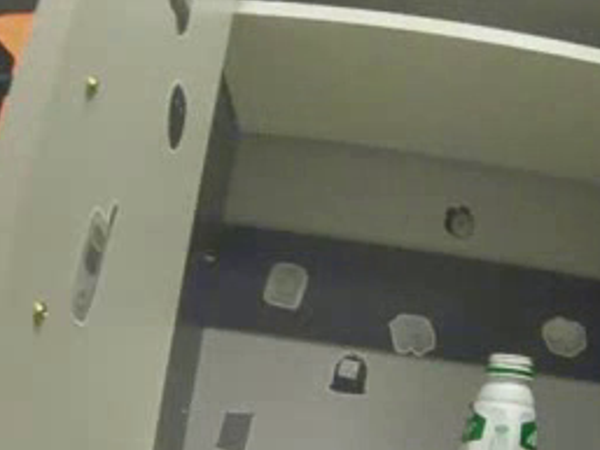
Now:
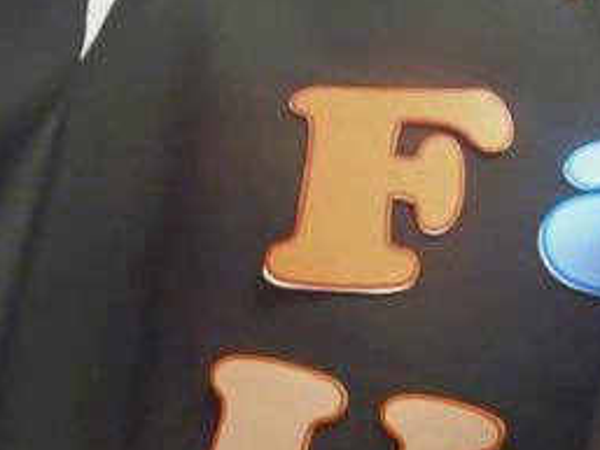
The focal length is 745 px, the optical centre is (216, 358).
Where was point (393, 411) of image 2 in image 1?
hidden
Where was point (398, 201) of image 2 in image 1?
hidden
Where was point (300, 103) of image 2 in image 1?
out of view
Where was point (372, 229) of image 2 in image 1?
hidden
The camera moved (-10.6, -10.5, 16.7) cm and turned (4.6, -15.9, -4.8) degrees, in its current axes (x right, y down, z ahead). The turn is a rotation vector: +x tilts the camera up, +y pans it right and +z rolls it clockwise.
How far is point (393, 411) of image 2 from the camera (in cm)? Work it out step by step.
Same point in image 1: hidden, so can't triangulate
Depth ≈ 73.4 cm
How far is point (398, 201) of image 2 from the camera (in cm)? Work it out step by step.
Same point in image 1: hidden, so can't triangulate
Depth ≈ 77.8 cm
